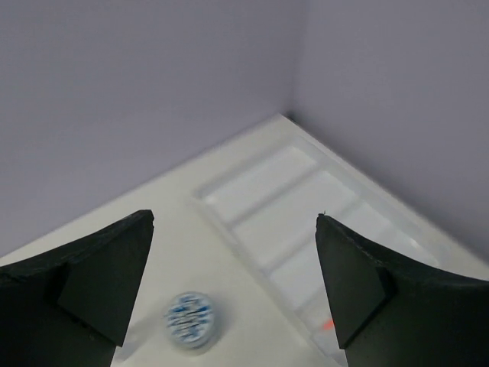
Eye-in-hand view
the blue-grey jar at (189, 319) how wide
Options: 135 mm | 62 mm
62 mm
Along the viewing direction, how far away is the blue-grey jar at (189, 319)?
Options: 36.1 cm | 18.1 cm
36.1 cm
